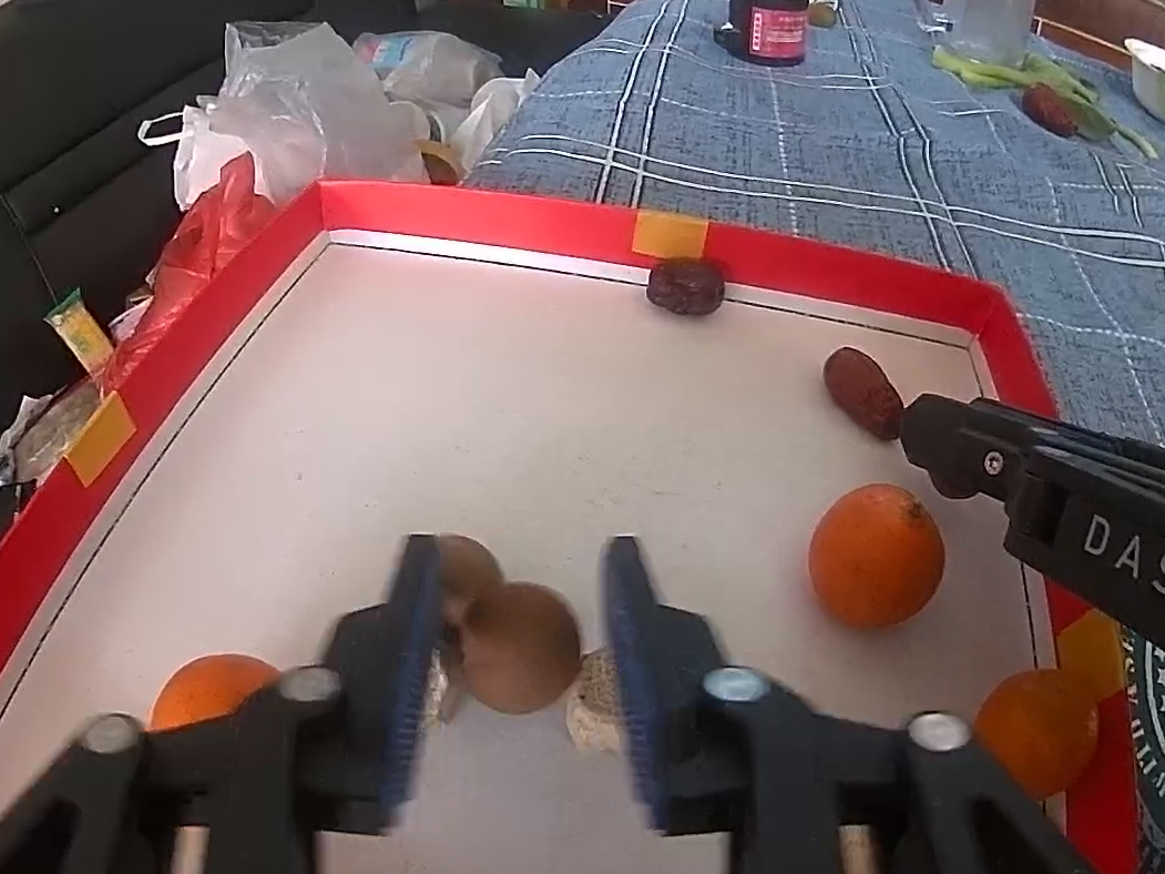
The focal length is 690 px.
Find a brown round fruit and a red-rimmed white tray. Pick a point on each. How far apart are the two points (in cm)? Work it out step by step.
Brown round fruit: at (519, 631), depth ≈ 11.9 cm
Red-rimmed white tray: at (408, 361), depth ≈ 21.2 cm
Gap across the image ≈ 6.2 cm
Depth gap = 21.2 − 11.9 = 9.3 cm
Straight-line distance = √(gap across the image² + depth gap²) = √(6.2² + 9.3²) = 11.2 cm
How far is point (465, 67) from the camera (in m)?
0.934
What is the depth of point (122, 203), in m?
0.779
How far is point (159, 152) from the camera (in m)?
0.812
